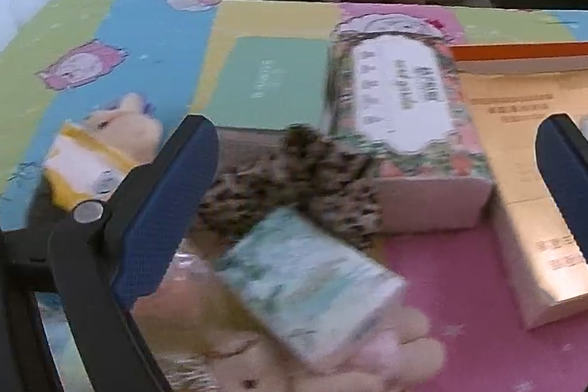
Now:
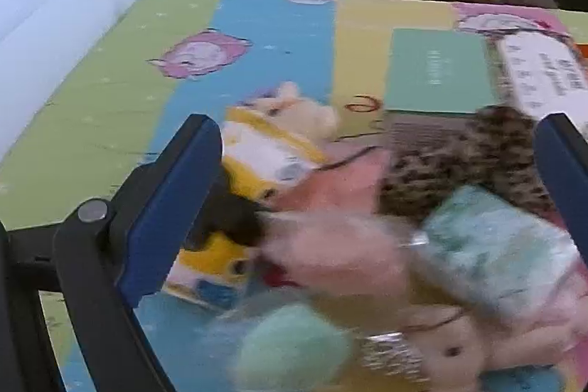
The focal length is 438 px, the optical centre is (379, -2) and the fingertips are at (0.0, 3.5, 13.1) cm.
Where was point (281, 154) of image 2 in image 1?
[98, 168]
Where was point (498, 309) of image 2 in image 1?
[290, 347]
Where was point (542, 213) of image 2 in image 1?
[360, 245]
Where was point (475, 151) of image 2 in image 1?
[282, 172]
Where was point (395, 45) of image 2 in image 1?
[232, 55]
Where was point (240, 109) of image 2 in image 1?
[68, 123]
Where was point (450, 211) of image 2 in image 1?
[255, 235]
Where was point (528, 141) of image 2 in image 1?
[335, 166]
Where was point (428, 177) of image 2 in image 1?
[240, 197]
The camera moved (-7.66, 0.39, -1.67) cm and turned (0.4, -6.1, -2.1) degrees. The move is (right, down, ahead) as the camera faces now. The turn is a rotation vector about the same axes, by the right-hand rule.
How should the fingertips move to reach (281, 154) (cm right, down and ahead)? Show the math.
In image 1: (98, 168)
Lens distortion: too large to triangulate
Depth by eye ~ 20.5 cm
Right of the camera ~ -4.9 cm
Down from the camera ~ 7.8 cm
From the fingertips = (right, down, depth) - fingertips = (-4.9, 7.8, 20.5) - (0.0, 3.5, 13.1) = (-4.9, 4.3, 7.4) cm
Is that point where the fingertips would close? no
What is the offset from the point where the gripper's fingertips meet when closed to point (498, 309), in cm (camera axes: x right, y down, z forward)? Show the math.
In image 1: (290, 347)
Lens distortion: too large to triangulate
Depth by eye ~ 14.7 cm
Right of the camera ~ 5.1 cm
Down from the camera ~ 13.3 cm
From the fingertips = (right, down, depth) - fingertips = (5.1, 13.3, 14.7) - (0.0, 3.5, 13.1) = (5.1, 9.8, 1.6) cm
Is that point where the fingertips would close? no
